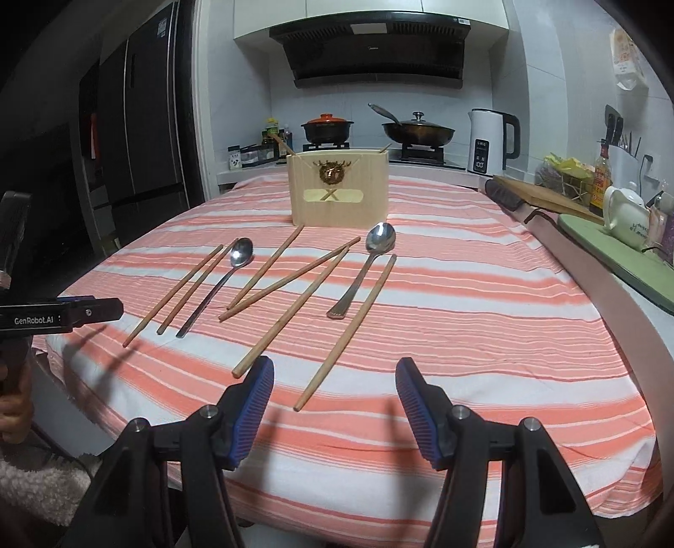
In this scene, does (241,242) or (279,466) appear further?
(241,242)

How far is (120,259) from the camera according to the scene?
0.395m

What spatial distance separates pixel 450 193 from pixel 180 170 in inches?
42.86

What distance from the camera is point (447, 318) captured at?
0.721ft

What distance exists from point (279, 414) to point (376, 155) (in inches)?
13.89

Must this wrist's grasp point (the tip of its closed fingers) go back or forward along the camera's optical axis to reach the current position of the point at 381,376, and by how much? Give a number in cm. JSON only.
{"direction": "forward", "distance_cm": 4.1}

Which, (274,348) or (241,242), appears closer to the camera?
(274,348)

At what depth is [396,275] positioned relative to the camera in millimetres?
286

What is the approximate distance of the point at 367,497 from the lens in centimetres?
9.7

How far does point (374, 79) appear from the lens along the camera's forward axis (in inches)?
39.95

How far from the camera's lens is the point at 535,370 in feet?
0.495

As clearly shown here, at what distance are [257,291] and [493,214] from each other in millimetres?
509

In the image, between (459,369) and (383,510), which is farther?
(459,369)

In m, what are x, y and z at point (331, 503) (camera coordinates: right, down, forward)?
(0.000, 0.103, 0.095)

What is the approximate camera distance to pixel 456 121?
1.041m

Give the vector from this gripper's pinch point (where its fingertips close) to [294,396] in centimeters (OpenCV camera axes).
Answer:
(-2.6, 3.2, 2.8)

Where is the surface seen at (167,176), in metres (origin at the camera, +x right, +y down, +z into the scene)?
(-0.786, -0.544, 0.959)

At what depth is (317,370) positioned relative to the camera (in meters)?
0.178

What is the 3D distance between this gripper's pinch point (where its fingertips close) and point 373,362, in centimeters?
6.2

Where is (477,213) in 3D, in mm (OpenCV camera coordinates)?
(312, -168, 476)

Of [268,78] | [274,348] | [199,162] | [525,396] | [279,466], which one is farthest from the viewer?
[268,78]

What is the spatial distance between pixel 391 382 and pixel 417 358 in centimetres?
3.2

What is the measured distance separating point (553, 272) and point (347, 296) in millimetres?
293

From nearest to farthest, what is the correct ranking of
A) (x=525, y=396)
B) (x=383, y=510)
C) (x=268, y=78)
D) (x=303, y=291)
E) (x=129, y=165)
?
(x=383, y=510) → (x=525, y=396) → (x=303, y=291) → (x=129, y=165) → (x=268, y=78)

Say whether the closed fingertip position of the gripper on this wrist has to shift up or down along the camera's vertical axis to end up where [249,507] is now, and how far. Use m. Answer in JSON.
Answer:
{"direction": "down", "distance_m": 0.073}

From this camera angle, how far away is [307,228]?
424 millimetres

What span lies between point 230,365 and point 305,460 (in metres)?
0.096
